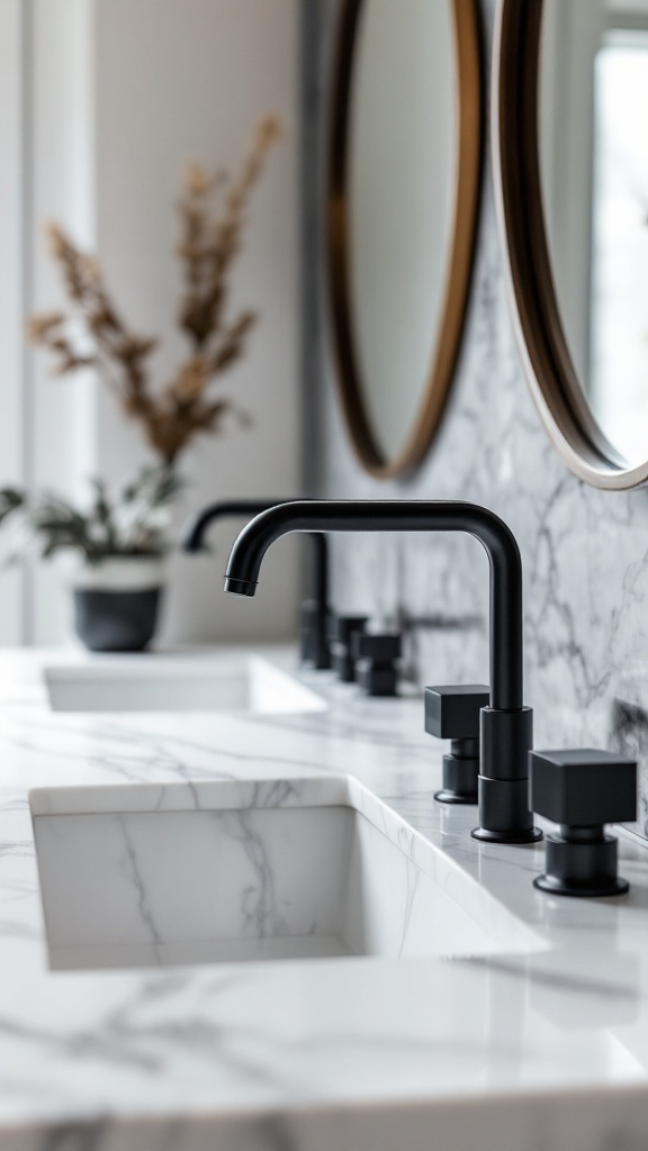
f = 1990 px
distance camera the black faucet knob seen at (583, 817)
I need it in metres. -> 1.177 m, roughly.
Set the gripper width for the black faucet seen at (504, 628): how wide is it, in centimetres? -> About 18.5 cm.
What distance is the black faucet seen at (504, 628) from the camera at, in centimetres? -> It's about 128.4 cm away.
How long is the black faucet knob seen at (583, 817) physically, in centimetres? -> close to 8.7 cm
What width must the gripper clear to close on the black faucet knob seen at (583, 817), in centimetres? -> roughly 5.8 cm
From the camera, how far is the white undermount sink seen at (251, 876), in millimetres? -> I'd estimate 1452 mm.
